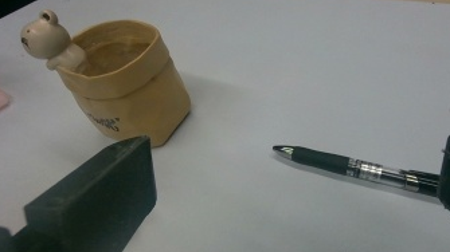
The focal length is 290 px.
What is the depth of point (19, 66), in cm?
35.4
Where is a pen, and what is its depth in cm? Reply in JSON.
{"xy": [419, 182], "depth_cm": 17.6}
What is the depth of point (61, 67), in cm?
19.0
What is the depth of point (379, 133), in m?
0.215
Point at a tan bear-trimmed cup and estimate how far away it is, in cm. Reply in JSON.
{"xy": [129, 91], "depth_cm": 19.2}
